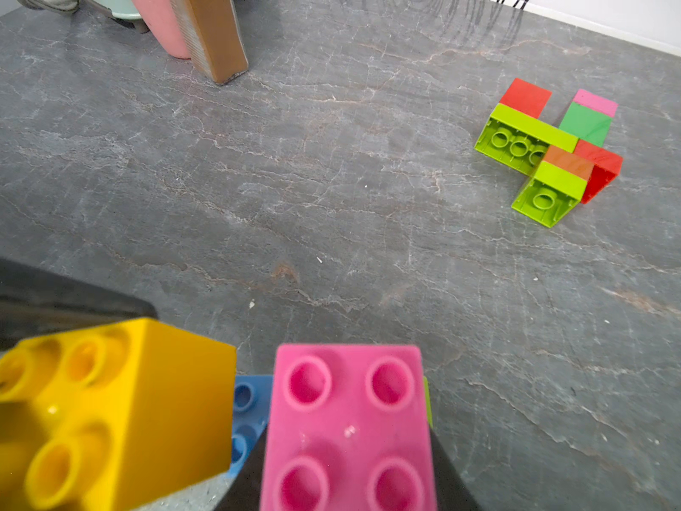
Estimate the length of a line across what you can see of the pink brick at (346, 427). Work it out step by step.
Physical size ≈ 3.1 cm
Edges: (269, 427), (429, 427)
Size in pixels = 429 − 269 = 160 px
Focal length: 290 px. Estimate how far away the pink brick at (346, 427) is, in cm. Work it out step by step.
Depth = focal length × physical size / size in pixels = 290 × 3.1 / 160 = 5.6 cm
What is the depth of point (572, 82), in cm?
29.7
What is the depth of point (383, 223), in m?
0.216
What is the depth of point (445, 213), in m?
0.221
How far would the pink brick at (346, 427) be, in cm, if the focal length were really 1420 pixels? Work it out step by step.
Depth = focal length × physical size / size in pixels = 1420 × 3.1 / 160 = 27.5 cm
